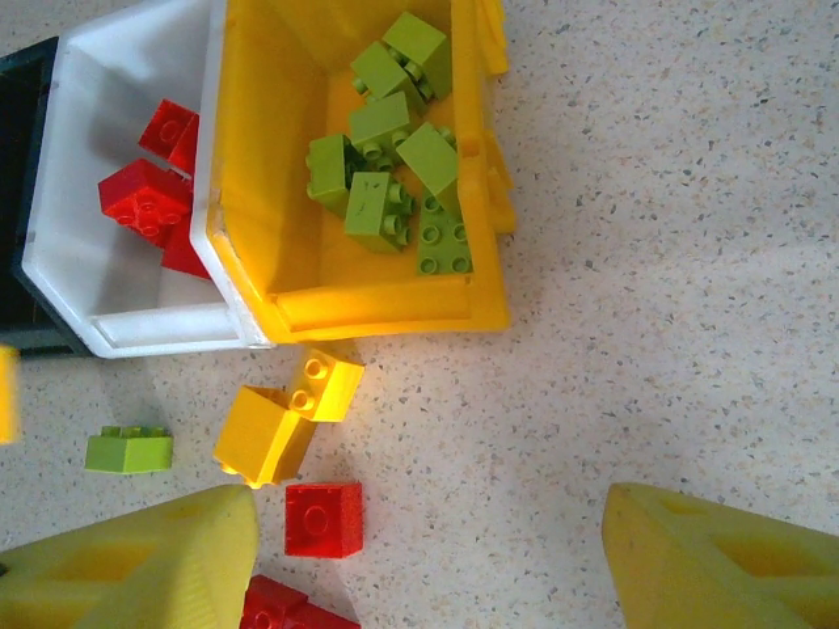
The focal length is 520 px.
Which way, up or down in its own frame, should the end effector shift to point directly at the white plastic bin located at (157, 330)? down
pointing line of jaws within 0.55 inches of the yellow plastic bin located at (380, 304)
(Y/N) N
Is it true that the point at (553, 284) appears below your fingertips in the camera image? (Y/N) N
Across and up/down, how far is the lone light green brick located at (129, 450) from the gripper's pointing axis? left by 6.3 inches and down by 4.5 inches
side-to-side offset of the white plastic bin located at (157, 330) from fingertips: left by 5.6 inches
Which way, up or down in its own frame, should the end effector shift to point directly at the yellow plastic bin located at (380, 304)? down
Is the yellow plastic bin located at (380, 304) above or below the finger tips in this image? above
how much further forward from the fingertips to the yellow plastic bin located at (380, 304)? 5.4 inches
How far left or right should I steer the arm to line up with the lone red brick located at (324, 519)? left by 1.8 inches
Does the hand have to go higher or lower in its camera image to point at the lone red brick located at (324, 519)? down
